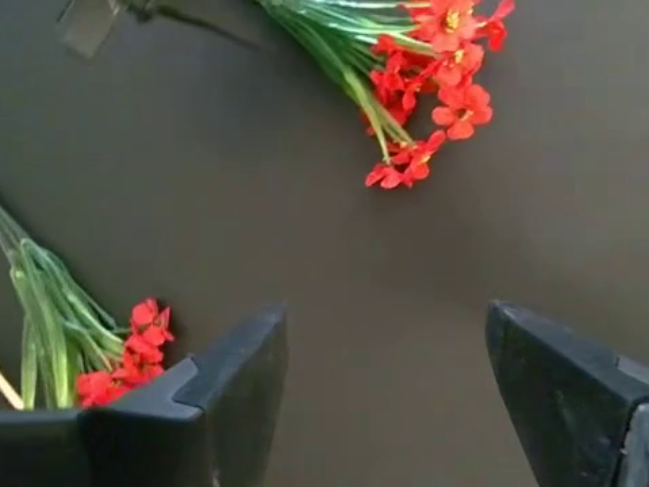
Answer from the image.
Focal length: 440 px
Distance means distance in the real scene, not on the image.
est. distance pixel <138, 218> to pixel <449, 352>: 10.2 inches.
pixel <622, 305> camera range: 11.1 inches.
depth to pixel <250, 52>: 13.4 inches.
